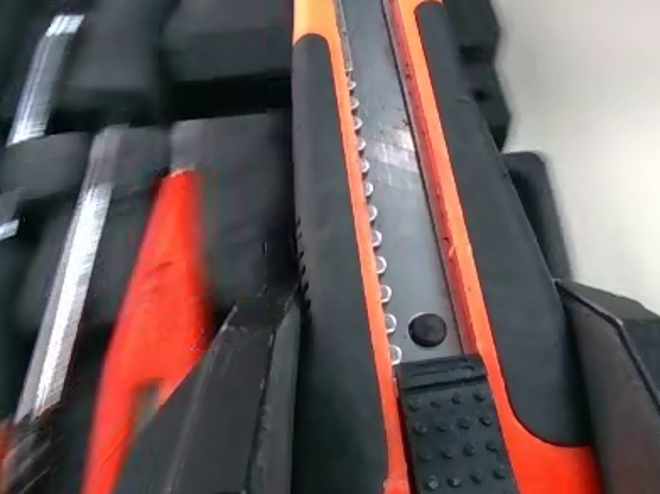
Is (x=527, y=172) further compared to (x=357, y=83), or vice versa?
(x=357, y=83)

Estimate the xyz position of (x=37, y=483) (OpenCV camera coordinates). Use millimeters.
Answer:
(-53, 43, 123)

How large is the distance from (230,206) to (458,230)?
0.176ft

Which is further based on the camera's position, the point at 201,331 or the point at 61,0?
the point at 61,0

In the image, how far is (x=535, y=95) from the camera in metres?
0.18

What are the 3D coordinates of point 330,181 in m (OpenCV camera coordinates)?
(0.000, -0.012, 0.124)

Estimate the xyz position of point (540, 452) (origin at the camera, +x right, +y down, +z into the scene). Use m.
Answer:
(0.026, 0.026, 0.081)

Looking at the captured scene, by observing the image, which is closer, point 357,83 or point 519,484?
point 519,484

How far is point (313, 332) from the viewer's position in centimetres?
9.9

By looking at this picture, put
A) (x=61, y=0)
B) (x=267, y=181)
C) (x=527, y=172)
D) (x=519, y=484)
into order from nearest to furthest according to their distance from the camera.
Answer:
(x=519, y=484) < (x=527, y=172) < (x=267, y=181) < (x=61, y=0)

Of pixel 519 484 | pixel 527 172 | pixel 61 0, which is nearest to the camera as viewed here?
pixel 519 484

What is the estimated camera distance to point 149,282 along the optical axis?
0.442 feet

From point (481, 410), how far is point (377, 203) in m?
0.05

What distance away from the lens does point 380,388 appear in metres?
0.09

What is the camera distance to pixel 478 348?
92 mm

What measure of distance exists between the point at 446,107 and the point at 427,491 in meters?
0.08

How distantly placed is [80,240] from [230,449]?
97 millimetres

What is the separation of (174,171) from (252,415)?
9.5cm

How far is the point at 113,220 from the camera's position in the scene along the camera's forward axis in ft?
0.49

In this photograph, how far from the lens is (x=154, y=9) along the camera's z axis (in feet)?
0.63

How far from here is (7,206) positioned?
155 mm

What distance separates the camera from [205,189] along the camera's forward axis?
146 millimetres

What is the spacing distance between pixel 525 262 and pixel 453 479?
0.127 feet
